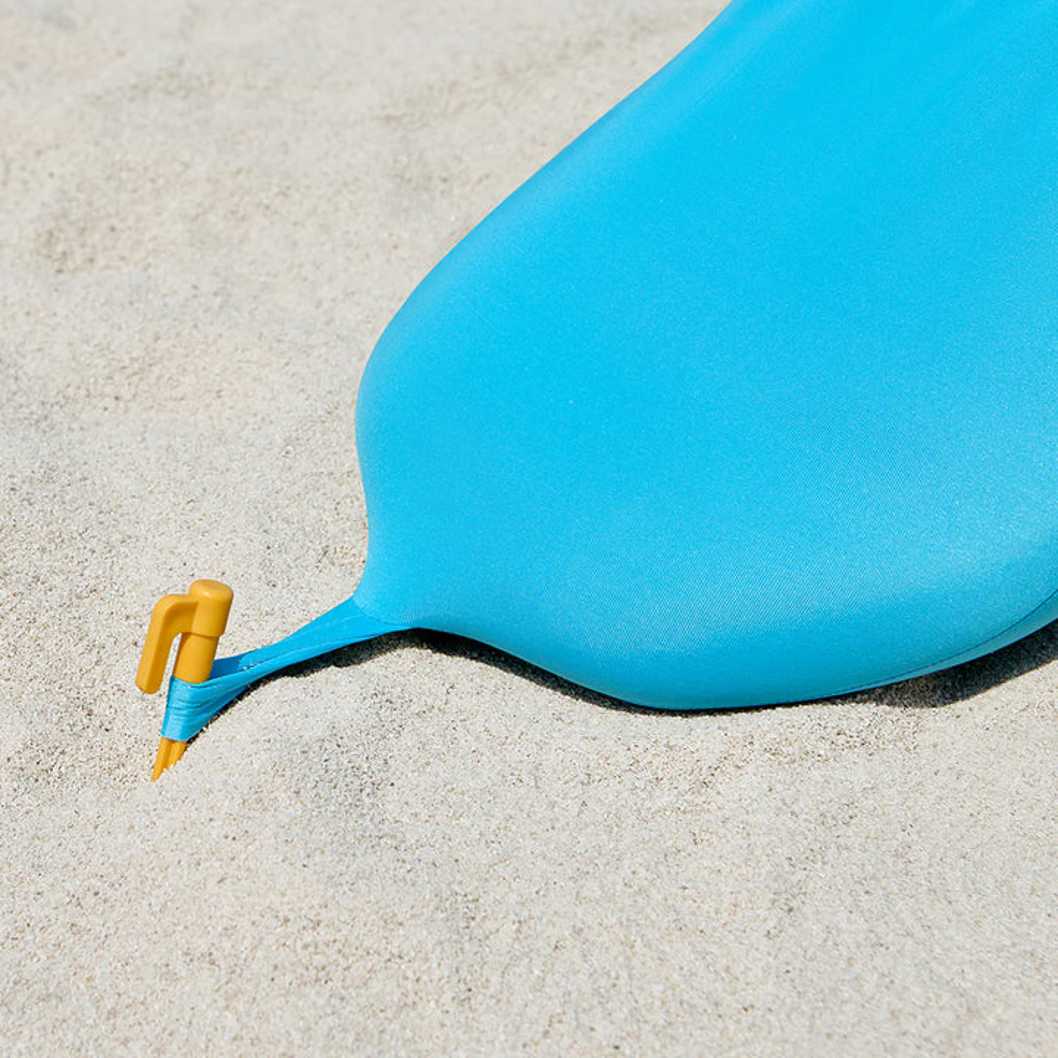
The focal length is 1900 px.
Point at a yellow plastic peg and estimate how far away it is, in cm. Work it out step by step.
Position in the image: (190, 651)
Edge pixels: (152, 781), (202, 581)
Span in pixels = sqrt((202 - 152)^2 + (781 - 581)^2) = 206 px
Actual span: about 8.1 cm
Depth = focal length * actual span / span in pixels = 1900 * 8.1 / 206 = 74.7 cm
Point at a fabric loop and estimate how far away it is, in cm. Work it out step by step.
Position in the image: (265, 663)
Edge pixels: (162, 722), (400, 625)
Span in pixels = sqrt((400 - 162)^2 + (722 - 625)^2) = 257 px
Actual span: about 10.5 cm
Depth = focal length * actual span / span in pixels = 1900 * 10.5 / 257 = 77.6 cm
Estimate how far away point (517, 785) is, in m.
0.746
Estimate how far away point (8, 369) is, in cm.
98.0
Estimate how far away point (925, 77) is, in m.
0.796
